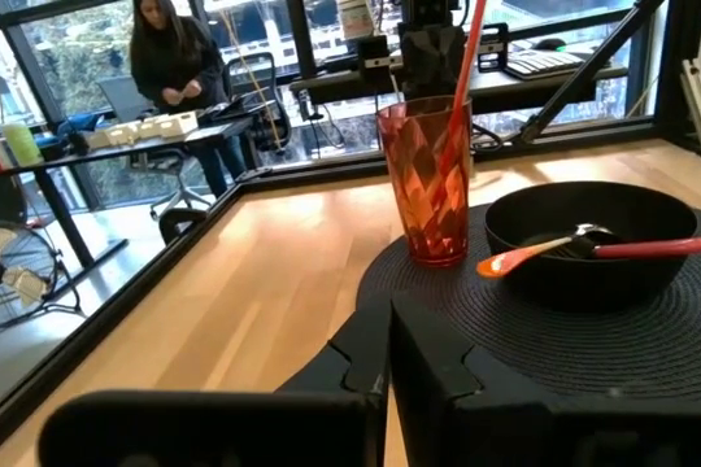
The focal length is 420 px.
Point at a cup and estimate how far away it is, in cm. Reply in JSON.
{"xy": [427, 169], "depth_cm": 40.6}
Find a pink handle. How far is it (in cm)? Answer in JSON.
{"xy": [689, 245], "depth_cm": 25.7}
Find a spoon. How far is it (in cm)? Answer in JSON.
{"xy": [493, 267], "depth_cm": 30.4}
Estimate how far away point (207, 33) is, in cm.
269.6
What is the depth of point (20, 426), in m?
0.344
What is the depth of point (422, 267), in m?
0.460
